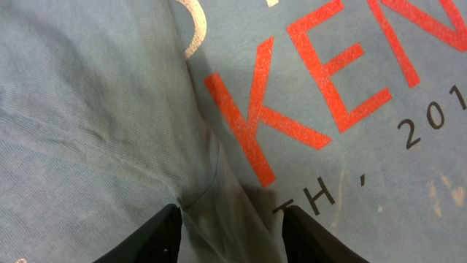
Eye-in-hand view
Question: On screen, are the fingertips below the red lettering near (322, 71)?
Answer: yes

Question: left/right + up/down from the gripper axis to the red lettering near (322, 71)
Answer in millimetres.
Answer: right 43, up 50

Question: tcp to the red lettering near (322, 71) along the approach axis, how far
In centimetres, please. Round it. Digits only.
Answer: 4

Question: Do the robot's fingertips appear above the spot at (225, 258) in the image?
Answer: yes

